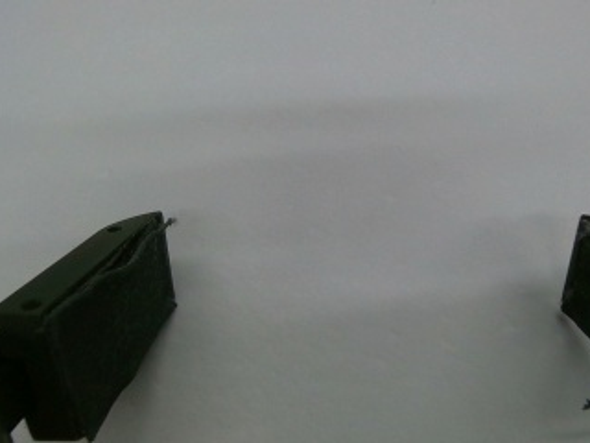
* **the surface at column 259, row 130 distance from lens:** 14.8 cm
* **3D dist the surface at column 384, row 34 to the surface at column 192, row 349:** 14.0 cm
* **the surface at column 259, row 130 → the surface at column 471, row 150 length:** 7.8 cm
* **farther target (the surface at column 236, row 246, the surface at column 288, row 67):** The surface at column 288, row 67
